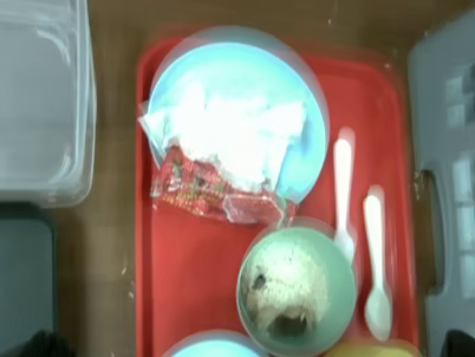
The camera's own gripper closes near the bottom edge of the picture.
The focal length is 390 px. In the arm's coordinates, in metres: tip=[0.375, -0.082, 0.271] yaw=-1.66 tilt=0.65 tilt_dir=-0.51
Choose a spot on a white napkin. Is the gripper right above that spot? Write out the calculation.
White napkin: at (233, 124)
Going straight down, the gripper lands at: (166, 285)
Error right in the image ≈ 0.060 m
Error up in the image ≈ 0.162 m
Image right, in the arm's axes = (cos(yaw), sin(yaw)) = (cos(-1.66), sin(-1.66)) = (-0.089, -0.996)
Image up, in the arm's axes = (-sin(yaw), cos(yaw)) = (0.996, -0.089)
Move = error right × image right + error up × image up = 0.060 × (-0.089, -0.996) + 0.162 × (0.996, -0.089) = (0.156, -0.074) m
Goal = tip + move = (0.375, -0.082) + (0.156, -0.074) = (0.531, -0.156) m
Length of the move = √(0.156² + (-0.074)²) = 0.173 m
Lined up (within 0.02 m)? 0.173 ≥ 0.02, so no
